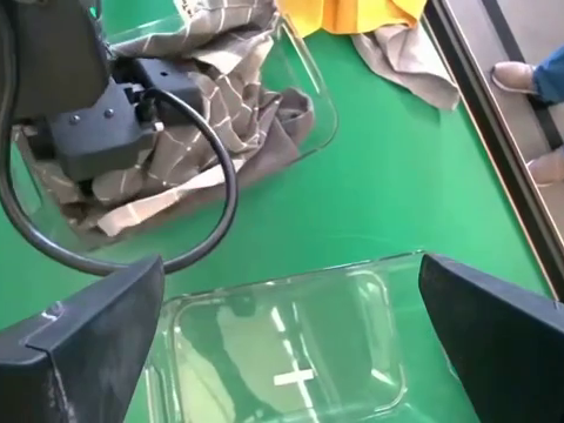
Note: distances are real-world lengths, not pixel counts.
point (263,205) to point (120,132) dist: 21.1cm.
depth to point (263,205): 41.8cm.
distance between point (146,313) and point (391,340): 38.3cm.
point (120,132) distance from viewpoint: 22.6cm.
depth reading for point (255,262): 40.4cm.
